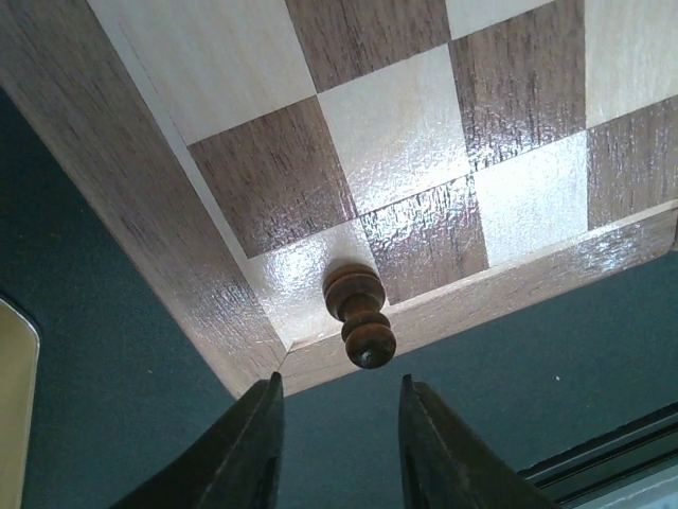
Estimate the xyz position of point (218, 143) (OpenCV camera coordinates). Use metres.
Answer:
(-0.026, -0.024, 0.089)

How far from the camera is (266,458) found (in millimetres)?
84

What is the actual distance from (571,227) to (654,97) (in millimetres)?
36

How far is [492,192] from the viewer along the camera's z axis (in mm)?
106

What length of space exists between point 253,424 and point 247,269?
44mm

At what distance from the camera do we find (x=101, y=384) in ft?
0.485

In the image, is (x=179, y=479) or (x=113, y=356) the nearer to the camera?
(x=179, y=479)

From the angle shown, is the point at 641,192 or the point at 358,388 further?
the point at 358,388

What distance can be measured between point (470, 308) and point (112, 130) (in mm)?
104

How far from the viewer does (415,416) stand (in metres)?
0.080

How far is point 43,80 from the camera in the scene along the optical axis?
7.8 cm

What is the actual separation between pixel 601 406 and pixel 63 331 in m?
0.241

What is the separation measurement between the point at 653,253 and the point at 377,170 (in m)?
0.094

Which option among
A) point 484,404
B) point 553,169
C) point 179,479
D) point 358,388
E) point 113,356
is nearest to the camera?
point 179,479

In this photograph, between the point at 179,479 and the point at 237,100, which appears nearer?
the point at 179,479

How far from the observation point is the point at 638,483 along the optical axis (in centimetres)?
25.6

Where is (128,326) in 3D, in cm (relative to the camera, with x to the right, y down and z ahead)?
(-7.0, 2.3, 13.7)

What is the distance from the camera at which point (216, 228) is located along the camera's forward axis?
0.324ft

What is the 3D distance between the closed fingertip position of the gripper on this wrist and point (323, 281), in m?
0.031

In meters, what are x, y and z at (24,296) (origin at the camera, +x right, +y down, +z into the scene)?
(-0.097, 0.012, 0.125)

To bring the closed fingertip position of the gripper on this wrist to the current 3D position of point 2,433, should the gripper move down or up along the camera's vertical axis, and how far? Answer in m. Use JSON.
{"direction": "down", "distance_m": 0.018}

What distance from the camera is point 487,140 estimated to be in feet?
0.323

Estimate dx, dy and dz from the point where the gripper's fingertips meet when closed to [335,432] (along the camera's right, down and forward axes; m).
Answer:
(-0.003, 0.044, 0.088)

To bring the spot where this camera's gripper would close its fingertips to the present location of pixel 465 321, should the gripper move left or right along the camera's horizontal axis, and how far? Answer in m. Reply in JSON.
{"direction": "right", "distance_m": 0.038}

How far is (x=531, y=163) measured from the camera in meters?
0.104

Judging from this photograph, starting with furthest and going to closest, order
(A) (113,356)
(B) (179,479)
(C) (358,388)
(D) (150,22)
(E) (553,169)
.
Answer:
(C) (358,388)
(A) (113,356)
(E) (553,169)
(D) (150,22)
(B) (179,479)

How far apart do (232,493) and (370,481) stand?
0.170m
